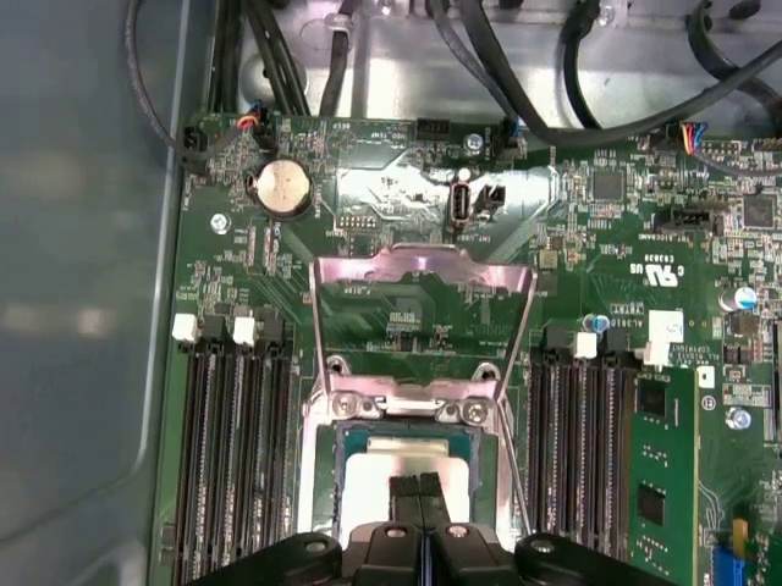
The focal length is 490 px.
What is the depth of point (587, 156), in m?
0.19
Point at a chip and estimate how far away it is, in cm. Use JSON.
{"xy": [650, 499], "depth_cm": 15.6}
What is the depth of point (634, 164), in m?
0.19
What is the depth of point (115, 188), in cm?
14.6
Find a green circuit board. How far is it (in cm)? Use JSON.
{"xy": [577, 216], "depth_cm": 18.4}
